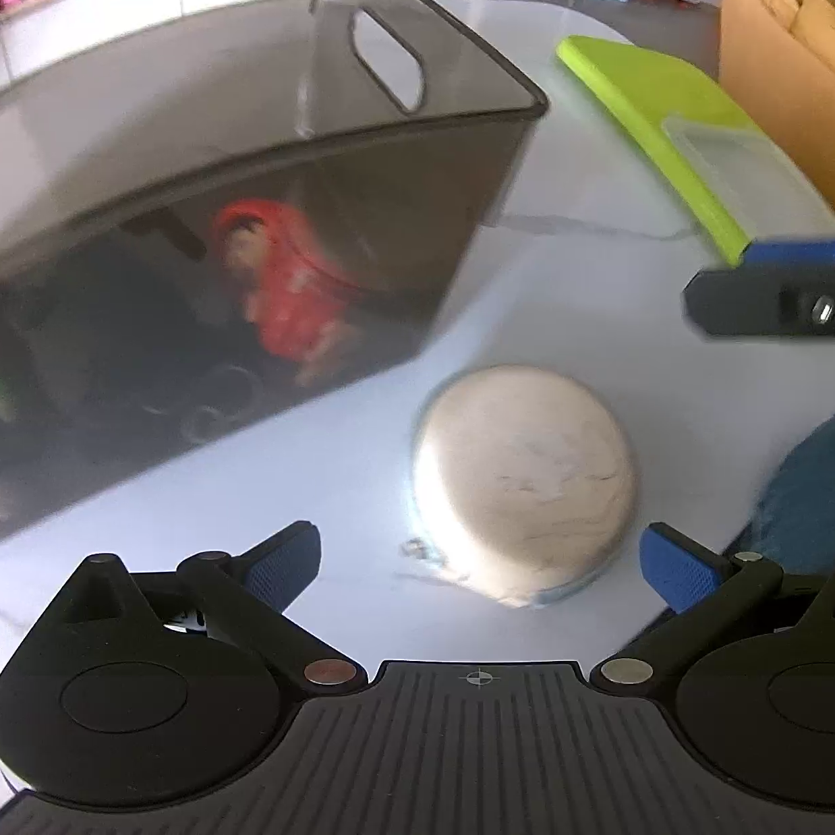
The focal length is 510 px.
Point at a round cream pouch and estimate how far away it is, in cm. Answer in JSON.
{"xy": [521, 488], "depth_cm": 17.2}
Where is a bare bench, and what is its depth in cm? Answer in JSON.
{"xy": [579, 295], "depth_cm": 25.7}
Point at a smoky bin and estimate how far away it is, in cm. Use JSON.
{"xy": [410, 133], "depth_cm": 11.3}
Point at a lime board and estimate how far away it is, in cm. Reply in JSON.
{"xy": [653, 106], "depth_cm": 35.2}
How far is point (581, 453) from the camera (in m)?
0.18
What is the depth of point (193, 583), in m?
0.08
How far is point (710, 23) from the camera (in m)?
2.02
